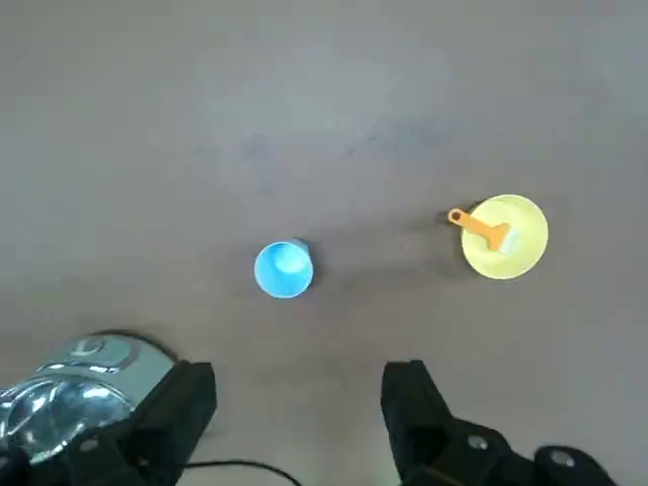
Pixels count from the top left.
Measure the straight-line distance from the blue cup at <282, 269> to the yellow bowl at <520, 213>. Roughly 0.356 m.
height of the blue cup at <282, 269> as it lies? Roughly 0.070 m.
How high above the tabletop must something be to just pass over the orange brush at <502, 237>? Roughly 0.046 m.
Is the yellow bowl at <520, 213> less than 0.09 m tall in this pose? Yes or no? Yes.
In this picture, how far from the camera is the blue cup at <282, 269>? Roughly 0.591 m.
